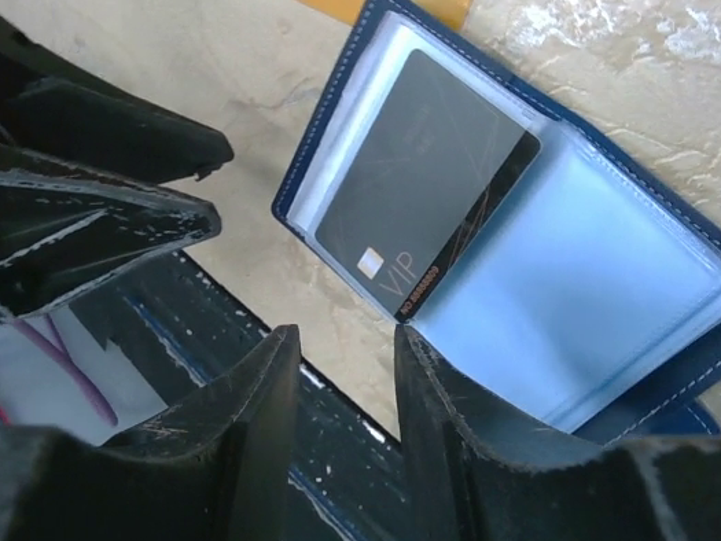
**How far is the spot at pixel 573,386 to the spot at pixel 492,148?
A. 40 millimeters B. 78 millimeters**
B

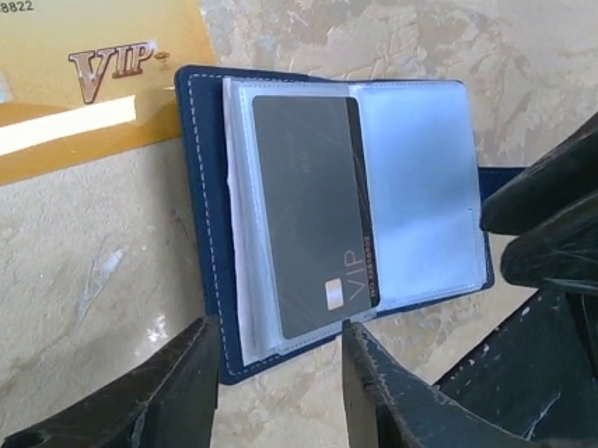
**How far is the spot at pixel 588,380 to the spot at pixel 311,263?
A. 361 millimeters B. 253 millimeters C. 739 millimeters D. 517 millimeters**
B

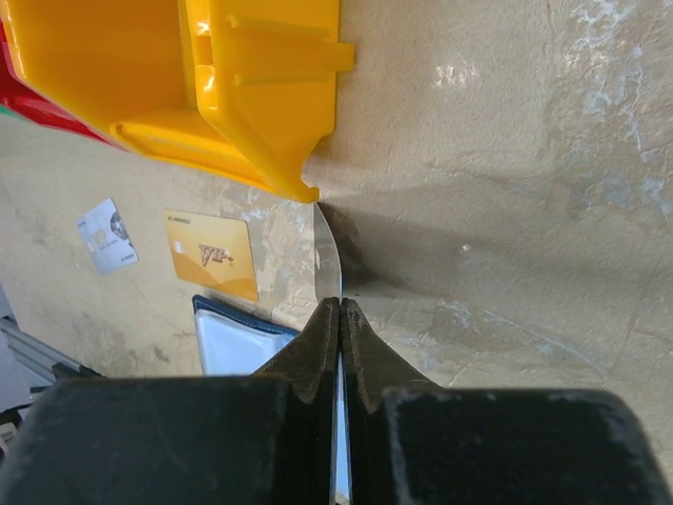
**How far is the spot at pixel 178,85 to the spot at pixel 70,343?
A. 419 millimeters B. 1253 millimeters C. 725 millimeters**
A

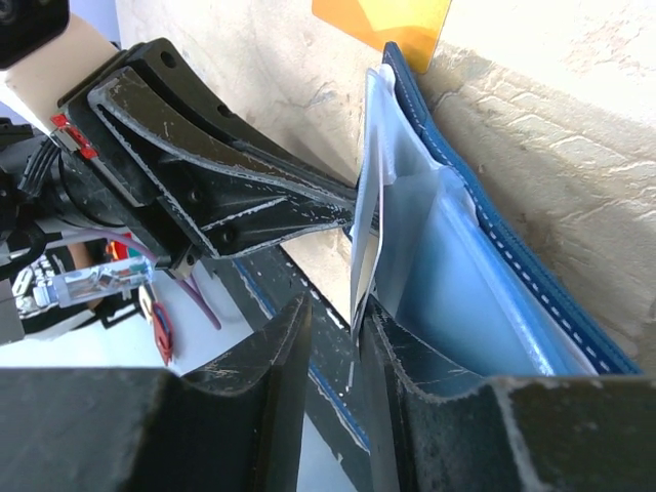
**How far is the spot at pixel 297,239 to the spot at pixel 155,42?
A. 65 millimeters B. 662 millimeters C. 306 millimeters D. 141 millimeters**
D

